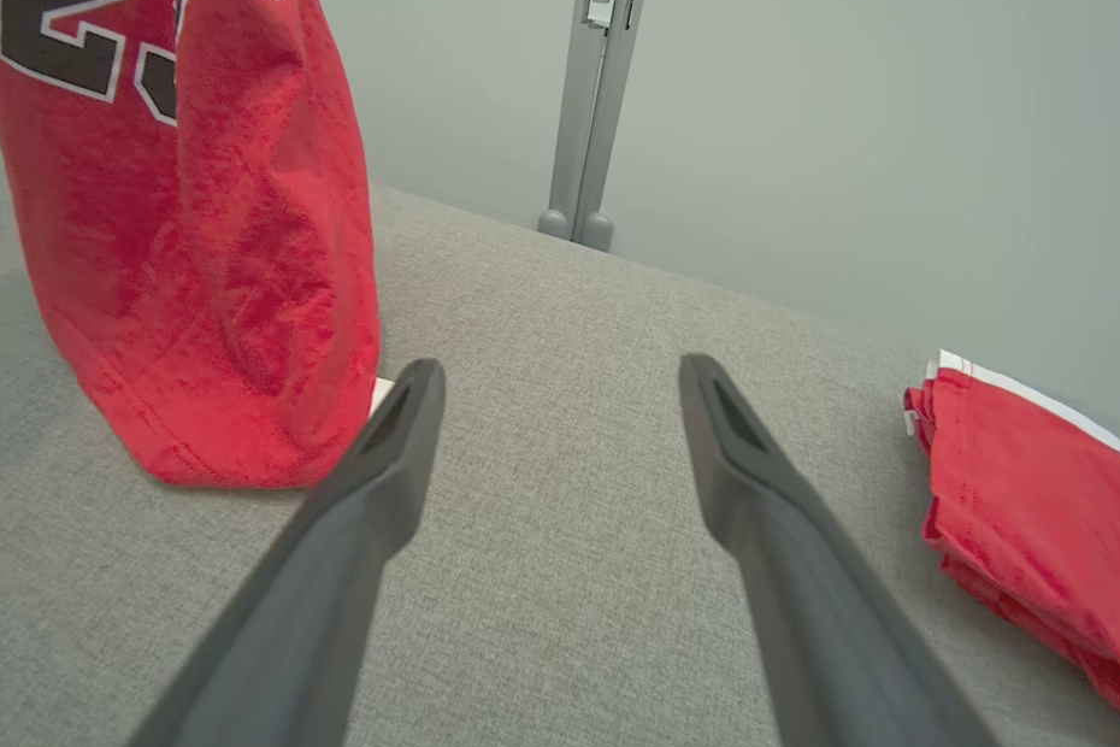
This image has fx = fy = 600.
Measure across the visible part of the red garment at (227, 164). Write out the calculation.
Real span: about 14.9 cm
Opposite edges: (17, 217), (358, 131)
Apparent span = sqrt((358 - 17)^2 + (217 - 131)^2) = 352 px
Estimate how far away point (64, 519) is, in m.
0.233
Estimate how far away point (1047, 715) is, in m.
0.215
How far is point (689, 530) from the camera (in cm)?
25.9
